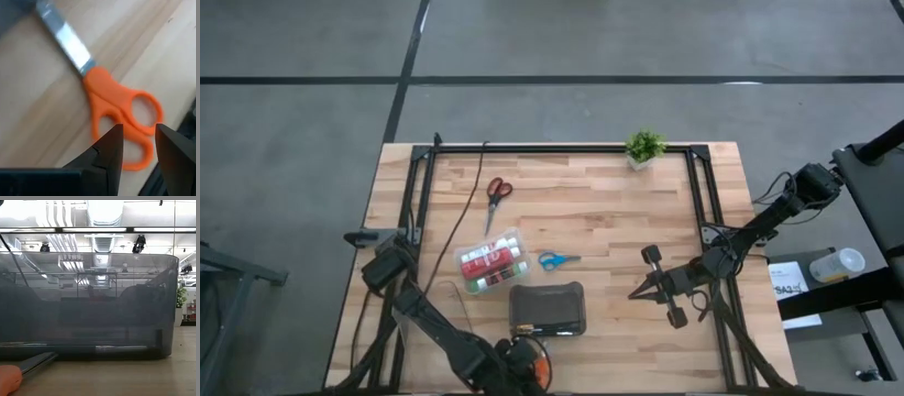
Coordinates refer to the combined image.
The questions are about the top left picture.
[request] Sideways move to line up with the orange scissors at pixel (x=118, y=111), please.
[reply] left: 1.4 centimeters
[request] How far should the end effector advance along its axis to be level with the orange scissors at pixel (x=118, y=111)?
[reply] 1.4 centimeters
